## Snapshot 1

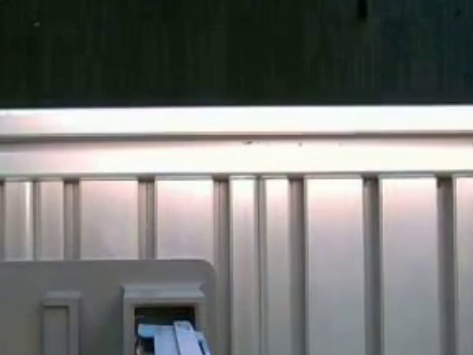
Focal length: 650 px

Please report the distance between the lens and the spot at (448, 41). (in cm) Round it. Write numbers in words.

One hundred twenty-four centimetres.

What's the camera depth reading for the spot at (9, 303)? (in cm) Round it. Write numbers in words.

Thirty-two centimetres.

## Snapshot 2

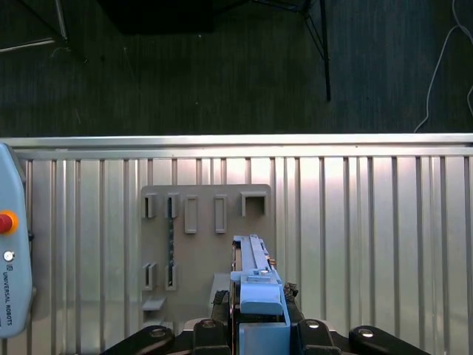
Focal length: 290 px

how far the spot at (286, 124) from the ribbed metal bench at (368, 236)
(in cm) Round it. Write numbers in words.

Eighty-nine centimetres.

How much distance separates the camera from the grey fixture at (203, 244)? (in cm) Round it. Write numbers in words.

Forty-six centimetres.

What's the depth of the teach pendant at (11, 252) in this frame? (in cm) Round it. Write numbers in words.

Forty-three centimetres.

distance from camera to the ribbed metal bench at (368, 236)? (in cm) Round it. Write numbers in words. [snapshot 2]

Forty-seven centimetres.

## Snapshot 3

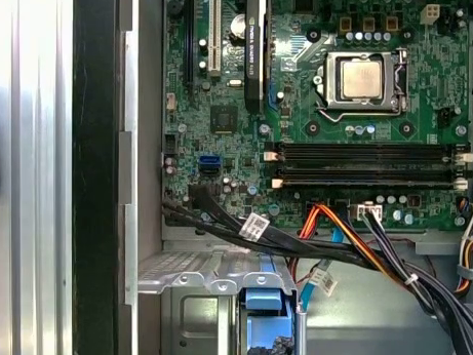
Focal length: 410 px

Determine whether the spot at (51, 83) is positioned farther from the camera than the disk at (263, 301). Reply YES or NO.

YES.

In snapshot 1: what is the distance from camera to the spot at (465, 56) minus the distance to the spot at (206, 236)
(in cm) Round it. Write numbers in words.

Ninety centimetres.

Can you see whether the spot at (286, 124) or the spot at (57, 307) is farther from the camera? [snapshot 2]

The spot at (286, 124).

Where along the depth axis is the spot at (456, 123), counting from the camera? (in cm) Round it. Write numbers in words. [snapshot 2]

One hundred thirty centimetres.

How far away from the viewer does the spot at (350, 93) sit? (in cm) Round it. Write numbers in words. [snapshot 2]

One hundred thirty centimetres.

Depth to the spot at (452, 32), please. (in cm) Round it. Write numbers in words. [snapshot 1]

One hundred twenty-four centimetres.

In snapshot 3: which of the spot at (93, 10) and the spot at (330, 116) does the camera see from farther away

The spot at (330, 116).

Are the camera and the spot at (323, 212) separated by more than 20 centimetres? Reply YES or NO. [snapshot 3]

YES.

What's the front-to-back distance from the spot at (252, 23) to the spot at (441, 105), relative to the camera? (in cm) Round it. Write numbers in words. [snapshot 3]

Six centimetres.

